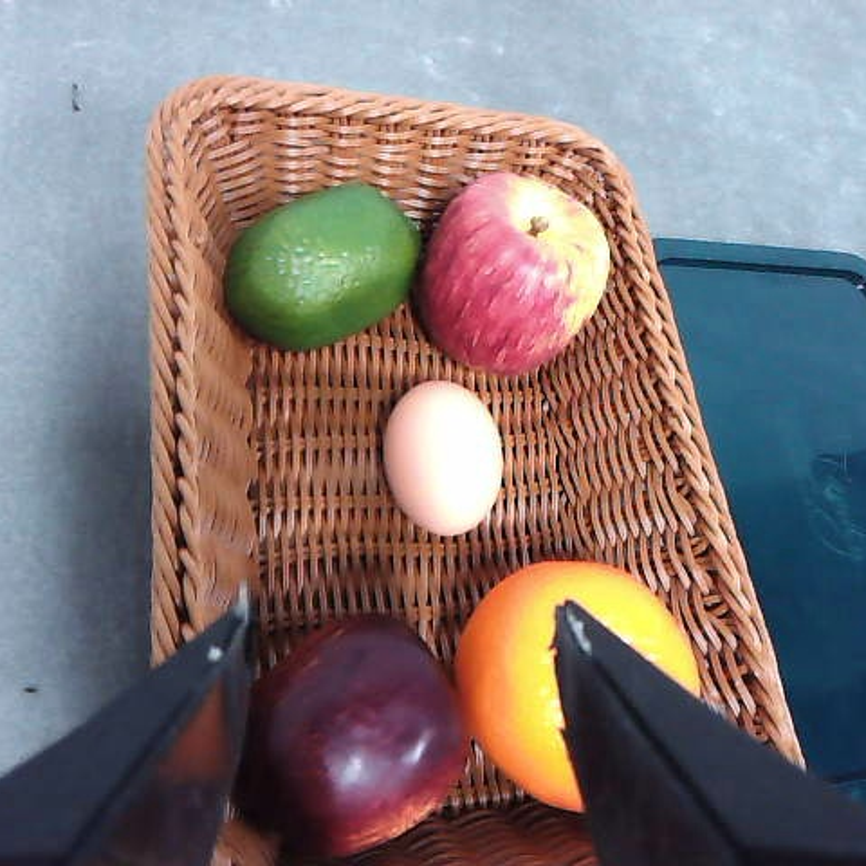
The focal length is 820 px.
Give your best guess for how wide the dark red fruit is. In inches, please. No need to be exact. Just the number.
3
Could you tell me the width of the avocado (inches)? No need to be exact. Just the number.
2
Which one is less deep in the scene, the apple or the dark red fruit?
dark red fruit
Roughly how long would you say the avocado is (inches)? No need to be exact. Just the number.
3
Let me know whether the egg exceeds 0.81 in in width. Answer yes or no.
Yes.
